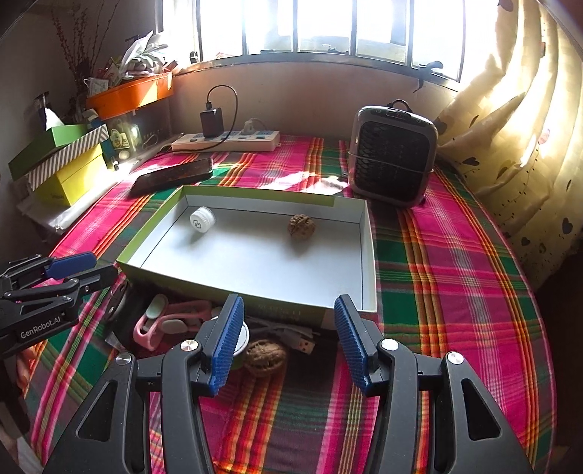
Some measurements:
Depth order question: does point 406,309 come after point 193,67 going away from the camera?
=> No.
Looking at this photo, what's the depth of point 141,95 in cm?
=> About 41.2 centimetres.
Give me the depth of point 385,200. (in cm)
=> About 30.5 centimetres.
Distance from point 353,433 to point 141,95 in cm?
=> About 71.4 centimetres.
Between point 406,309 and point 221,223, how far is it in cm?
=> About 22.8 centimetres.
